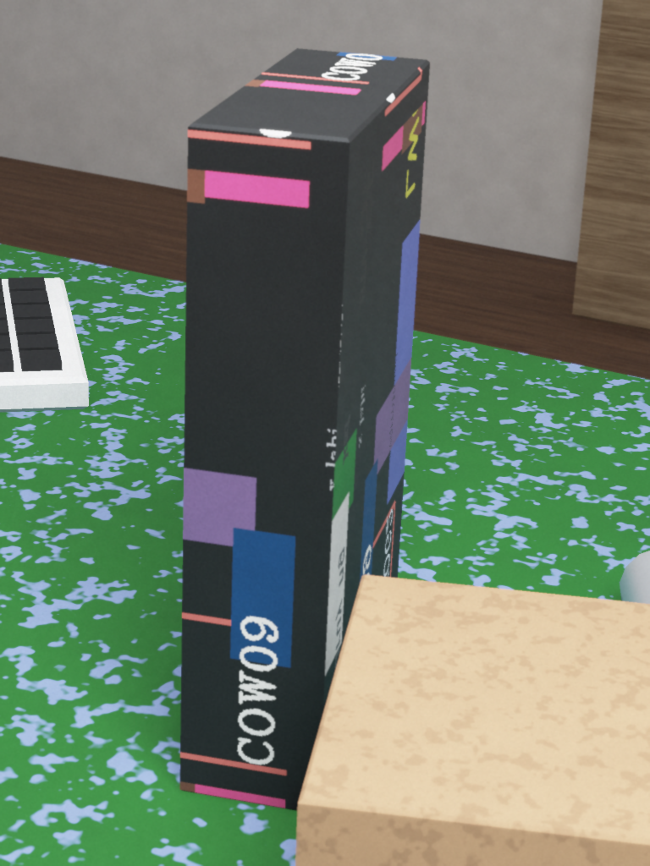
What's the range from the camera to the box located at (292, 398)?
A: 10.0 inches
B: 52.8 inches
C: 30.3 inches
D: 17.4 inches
D
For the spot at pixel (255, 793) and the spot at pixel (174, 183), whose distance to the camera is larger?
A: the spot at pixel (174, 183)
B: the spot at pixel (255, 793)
A
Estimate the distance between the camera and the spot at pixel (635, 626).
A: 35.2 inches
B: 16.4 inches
B
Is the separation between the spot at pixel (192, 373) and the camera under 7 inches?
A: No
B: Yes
A
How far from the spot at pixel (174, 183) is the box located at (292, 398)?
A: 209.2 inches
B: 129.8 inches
B
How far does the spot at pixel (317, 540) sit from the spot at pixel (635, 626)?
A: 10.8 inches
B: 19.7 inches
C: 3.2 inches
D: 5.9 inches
C
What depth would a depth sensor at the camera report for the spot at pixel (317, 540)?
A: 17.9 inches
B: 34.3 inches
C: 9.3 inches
A
